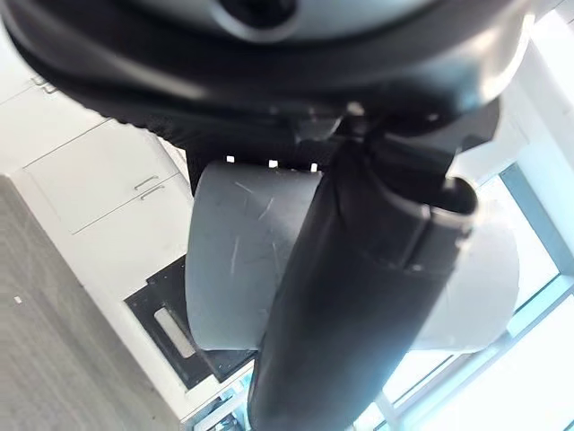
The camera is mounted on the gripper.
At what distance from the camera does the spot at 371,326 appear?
about 6.1 centimeters
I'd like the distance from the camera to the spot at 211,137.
about 6.7 centimeters
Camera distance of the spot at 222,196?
about 8.6 centimeters
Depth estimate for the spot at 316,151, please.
about 8.5 centimeters
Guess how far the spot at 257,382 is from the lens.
about 8.2 centimeters
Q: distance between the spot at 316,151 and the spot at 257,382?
about 7.3 centimeters
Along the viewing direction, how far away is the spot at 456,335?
about 9.4 centimeters
